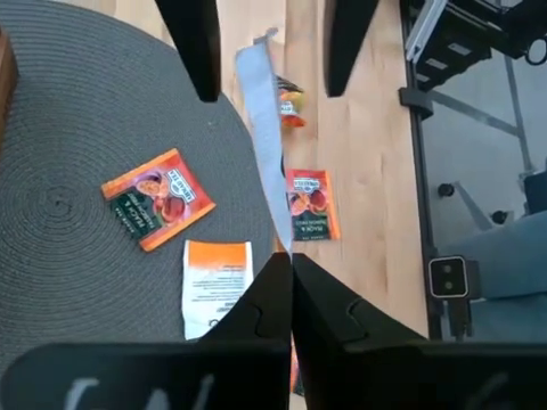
1. Would you say the orange tea sachet at 158,199 is wider than 200 millimetres?
1: Yes
2: No
2
